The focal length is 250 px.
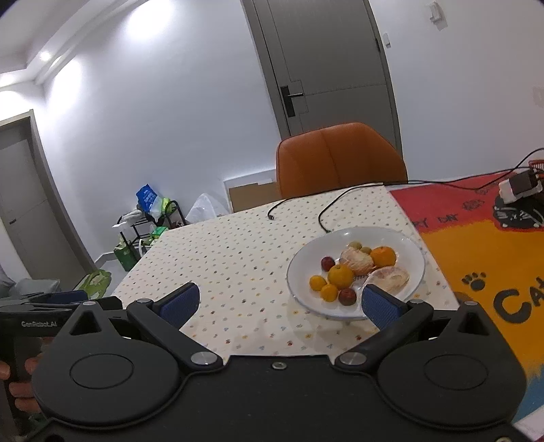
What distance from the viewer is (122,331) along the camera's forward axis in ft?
0.245

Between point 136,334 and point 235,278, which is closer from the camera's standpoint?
point 136,334

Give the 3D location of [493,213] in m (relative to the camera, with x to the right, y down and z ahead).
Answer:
(0.472, -0.026, 0.412)

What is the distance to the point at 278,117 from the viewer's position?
1720mm

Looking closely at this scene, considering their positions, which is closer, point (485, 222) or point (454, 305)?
point (454, 305)

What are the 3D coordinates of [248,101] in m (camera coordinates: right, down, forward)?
(-0.227, -0.901, 1.680)

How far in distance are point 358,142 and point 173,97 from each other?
155.8cm

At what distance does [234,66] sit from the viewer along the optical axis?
155.8 cm

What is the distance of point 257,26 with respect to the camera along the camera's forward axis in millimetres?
1400

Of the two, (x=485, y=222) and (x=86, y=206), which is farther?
(x=86, y=206)

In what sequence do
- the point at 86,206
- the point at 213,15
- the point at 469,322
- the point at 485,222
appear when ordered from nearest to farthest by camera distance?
the point at 469,322 < the point at 485,222 < the point at 213,15 < the point at 86,206

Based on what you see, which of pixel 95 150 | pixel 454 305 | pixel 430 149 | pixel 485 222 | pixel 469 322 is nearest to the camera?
pixel 469 322

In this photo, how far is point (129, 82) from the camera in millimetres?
1605

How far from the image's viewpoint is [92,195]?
2106 mm

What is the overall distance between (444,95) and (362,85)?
2.542 ft

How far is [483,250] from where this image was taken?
0.339 metres

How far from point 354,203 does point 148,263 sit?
1.837 ft

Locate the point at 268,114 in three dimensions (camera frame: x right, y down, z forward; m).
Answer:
(-0.082, -0.800, 1.718)

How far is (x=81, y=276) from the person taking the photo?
7.382 feet

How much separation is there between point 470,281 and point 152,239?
2.035 meters

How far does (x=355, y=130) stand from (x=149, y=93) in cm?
171.4

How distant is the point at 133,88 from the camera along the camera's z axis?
163.0 centimetres

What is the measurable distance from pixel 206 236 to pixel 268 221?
0.574ft
